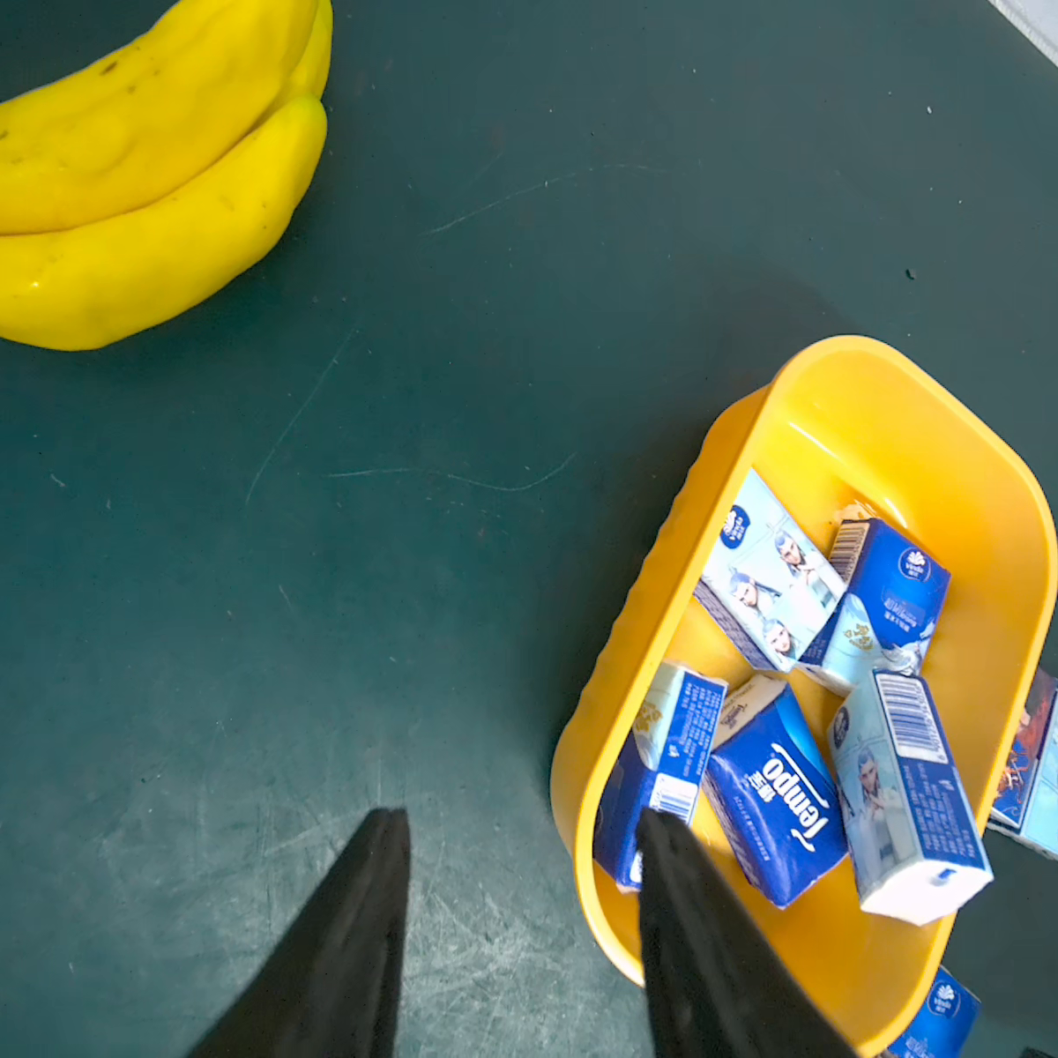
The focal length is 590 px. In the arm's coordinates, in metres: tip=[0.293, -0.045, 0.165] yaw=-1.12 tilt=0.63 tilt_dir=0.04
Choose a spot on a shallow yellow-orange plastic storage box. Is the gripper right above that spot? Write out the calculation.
Shallow yellow-orange plastic storage box: pixel (854, 431)
Going straight down, the gripper lands at: (421, 686)
Gap right in the image ≈ 0.204 m
Gap up in the image ≈ 0.107 m
Image right, in the arm's axes = (cos(yaw), sin(yaw)) = (cos(-1.12), sin(-1.12)) = (0.436, -0.900)
Image up, in the arm's axes = (-sin(yaw), cos(yaw)) = (0.900, 0.436)
Move = gap right × image right + gap up × image up = 0.204 × (0.436, -0.900) + 0.107 × (0.900, 0.436) = (0.185, -0.137) m
Target = tip + move = (0.293, -0.045) + (0.185, -0.137) = (0.478, -0.182) m
Length of the move = √(0.185² + (-0.137)²) = 0.230 m
Lined up (within 0.02 m)? 0.230 ≥ 0.02, so no
